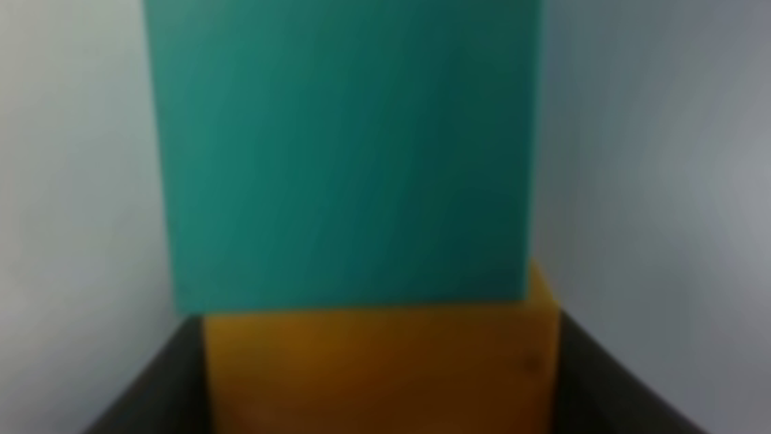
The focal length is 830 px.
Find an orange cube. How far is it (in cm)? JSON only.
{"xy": [378, 395], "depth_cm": 10.1}
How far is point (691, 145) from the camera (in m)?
0.132
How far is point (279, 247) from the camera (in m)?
0.093
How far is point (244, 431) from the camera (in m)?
0.103
